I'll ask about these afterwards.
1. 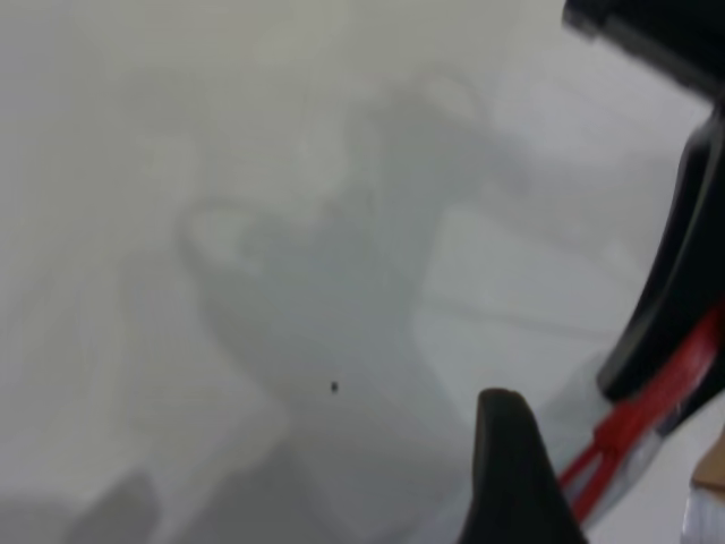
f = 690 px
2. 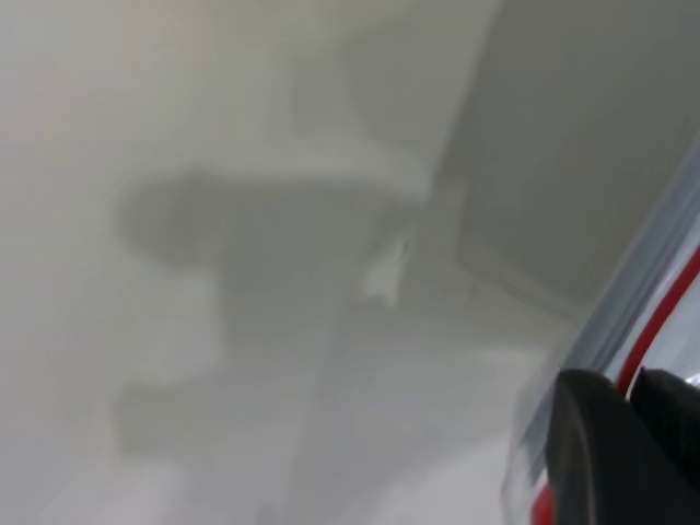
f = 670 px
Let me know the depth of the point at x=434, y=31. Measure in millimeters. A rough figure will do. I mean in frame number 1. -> 464
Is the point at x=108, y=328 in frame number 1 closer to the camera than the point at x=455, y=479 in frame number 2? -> Nope.
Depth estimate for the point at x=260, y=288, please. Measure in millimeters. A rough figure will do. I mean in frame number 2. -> 233
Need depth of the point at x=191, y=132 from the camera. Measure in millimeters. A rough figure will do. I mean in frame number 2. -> 225
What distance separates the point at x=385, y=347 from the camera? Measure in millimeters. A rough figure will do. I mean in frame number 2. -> 241
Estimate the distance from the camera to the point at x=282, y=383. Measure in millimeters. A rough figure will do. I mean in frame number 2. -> 237
